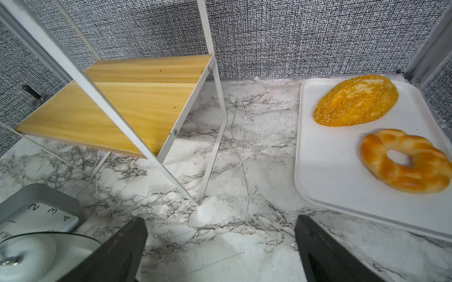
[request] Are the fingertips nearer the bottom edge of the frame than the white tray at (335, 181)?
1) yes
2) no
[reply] 1)
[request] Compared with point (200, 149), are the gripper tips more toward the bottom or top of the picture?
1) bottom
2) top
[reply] 1)
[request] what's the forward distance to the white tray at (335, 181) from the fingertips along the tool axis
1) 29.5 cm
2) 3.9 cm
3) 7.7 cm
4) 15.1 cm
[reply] 4)
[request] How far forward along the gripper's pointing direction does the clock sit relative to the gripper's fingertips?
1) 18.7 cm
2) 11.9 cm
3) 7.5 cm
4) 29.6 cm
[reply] 2)
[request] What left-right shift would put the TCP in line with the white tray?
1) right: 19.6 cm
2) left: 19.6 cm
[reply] 1)
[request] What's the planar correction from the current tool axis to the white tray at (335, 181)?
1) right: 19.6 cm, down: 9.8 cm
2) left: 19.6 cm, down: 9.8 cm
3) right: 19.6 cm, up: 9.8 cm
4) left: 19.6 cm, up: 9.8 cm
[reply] 1)
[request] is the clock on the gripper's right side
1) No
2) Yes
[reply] 1)
